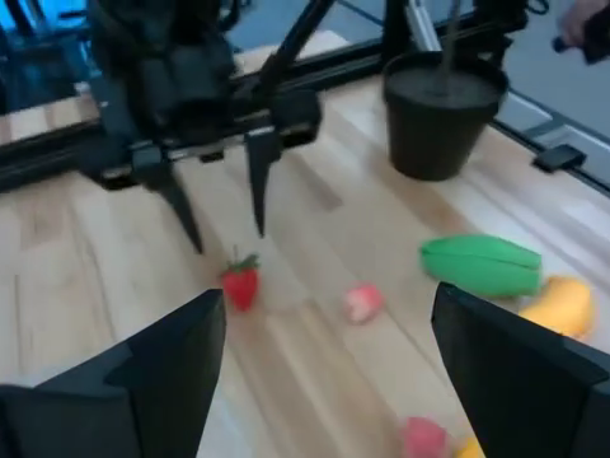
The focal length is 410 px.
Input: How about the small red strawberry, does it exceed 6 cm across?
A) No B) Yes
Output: A
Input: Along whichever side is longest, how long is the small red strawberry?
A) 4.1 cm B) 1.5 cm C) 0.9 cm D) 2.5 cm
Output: A
